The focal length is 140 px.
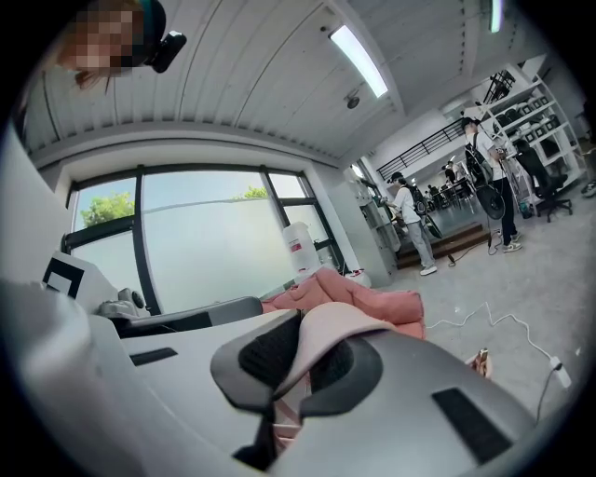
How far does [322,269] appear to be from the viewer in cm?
110.7

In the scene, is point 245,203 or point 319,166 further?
point 319,166

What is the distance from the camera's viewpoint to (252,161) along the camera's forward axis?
1.941 meters

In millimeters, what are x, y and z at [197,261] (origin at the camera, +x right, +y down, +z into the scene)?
(-1055, 198, 1234)

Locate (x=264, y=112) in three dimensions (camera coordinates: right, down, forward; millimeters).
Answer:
(-511, -1732, 1463)

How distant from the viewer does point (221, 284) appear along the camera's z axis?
130.5 centimetres

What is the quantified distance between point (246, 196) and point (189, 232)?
89.6cm

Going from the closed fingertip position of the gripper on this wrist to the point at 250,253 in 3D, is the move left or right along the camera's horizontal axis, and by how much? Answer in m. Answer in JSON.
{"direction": "left", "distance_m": 0.612}

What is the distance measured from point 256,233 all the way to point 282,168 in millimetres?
1435

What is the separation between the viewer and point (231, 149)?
1545 millimetres

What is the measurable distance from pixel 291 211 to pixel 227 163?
120.1 cm

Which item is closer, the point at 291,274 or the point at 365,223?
the point at 291,274

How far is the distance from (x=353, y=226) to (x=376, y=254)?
595 millimetres

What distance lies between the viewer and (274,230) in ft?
6.369

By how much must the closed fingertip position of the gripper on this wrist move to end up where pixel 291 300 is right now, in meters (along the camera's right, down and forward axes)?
(-0.064, 0.319, 0.747)

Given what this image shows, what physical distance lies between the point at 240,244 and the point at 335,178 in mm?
2562

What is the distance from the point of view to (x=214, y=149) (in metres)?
1.416

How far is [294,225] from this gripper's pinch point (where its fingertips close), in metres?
1.299

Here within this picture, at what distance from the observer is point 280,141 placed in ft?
6.667

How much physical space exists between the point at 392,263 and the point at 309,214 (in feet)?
5.827

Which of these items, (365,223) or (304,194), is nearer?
(365,223)

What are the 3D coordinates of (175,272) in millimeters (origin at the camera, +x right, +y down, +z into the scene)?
(-1205, 293, 1063)

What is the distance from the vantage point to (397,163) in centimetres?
451.6

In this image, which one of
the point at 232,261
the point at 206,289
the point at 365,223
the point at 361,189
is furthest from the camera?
the point at 361,189

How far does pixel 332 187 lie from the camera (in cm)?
275.0

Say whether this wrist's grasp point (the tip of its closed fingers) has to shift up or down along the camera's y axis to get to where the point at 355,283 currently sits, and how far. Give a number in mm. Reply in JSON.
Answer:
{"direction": "down", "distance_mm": 243}

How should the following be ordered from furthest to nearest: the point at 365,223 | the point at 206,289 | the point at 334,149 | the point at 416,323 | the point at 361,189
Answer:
the point at 334,149, the point at 361,189, the point at 365,223, the point at 206,289, the point at 416,323
